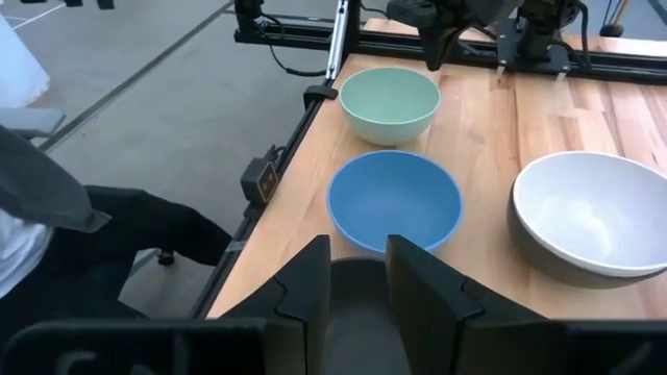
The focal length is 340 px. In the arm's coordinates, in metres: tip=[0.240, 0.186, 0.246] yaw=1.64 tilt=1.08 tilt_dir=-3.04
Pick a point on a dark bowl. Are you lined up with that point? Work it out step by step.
Dark bowl: pixel (365, 352)
Where the gripper would land if lowered vertically: below the image
Error right in the image: about 0.007 m
Error up in the image: about 0.032 m
Image right, in the arm's axes = (cos(yaw), sin(yaw)) = (cos(1.64), sin(1.64)) = (-0.069, 0.998)
Image up, in the arm's axes = (-sin(yaw), cos(yaw)) = (-0.998, -0.069)
Move = error right * image right + error up * image up = 0.007 * (-0.069, 0.998) + 0.032 * (-0.998, -0.069) = (-0.032, 0.005) m
Target = tip + move = (0.240, 0.186) + (-0.032, 0.005) = (0.208, 0.191) m
Length of the move = sqrt((-0.032)^2 + 0.005^2) = 0.032 m
Lined up (within 0.02 m)? 0.032 >= 0.02, so no
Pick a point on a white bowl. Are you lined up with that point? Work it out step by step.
White bowl: pixel (589, 196)
Where the gripper would land if lowered vertically: below the image
Error right in the image: about 0.279 m
Error up in the image: about 0.196 m
Image right, in the arm's axes = (cos(yaw), sin(yaw)) = (cos(1.64), sin(1.64)) = (-0.069, 0.998)
Image up, in the arm's axes = (-sin(yaw), cos(yaw)) = (-0.998, -0.069)
Move = error right * image right + error up * image up = 0.279 * (-0.069, 0.998) + 0.196 * (-0.998, -0.069) = (-0.215, 0.265) m
Target = tip + move = (0.240, 0.186) + (-0.215, 0.265) = (0.025, 0.451) m
Length of the move = sqrt((-0.215)^2 + 0.265^2) = 0.341 m
Lined up (within 0.02 m)? 0.341 >= 0.02, so no
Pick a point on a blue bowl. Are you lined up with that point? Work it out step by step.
Blue bowl: pixel (392, 194)
Where the gripper would land if lowered vertically: below the image
Error right in the image: about 0.055 m
Error up in the image: about 0.233 m
Image right, in the arm's axes = (cos(yaw), sin(yaw)) = (cos(1.64), sin(1.64)) = (-0.069, 0.998)
Image up, in the arm's axes = (-sin(yaw), cos(yaw)) = (-0.998, -0.069)
Move = error right * image right + error up * image up = 0.055 * (-0.069, 0.998) + 0.233 * (-0.998, -0.069) = (-0.236, 0.039) m
Target = tip + move = (0.240, 0.186) + (-0.236, 0.039) = (0.004, 0.225) m
Length of the move = sqrt((-0.236)^2 + 0.039^2) = 0.239 m
Lined up (within 0.02 m)? 0.239 >= 0.02, so no
